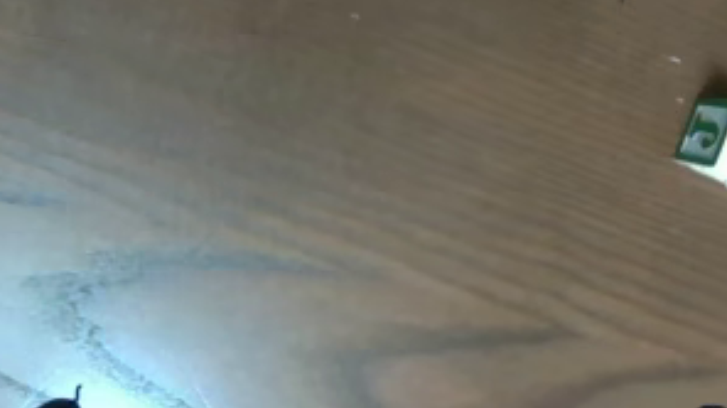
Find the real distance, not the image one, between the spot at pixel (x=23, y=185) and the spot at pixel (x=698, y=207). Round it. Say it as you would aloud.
Twenty-eight centimetres
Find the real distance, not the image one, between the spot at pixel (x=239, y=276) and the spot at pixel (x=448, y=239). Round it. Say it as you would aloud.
Nine centimetres
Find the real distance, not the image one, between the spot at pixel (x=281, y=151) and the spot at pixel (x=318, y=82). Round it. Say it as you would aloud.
Three centimetres
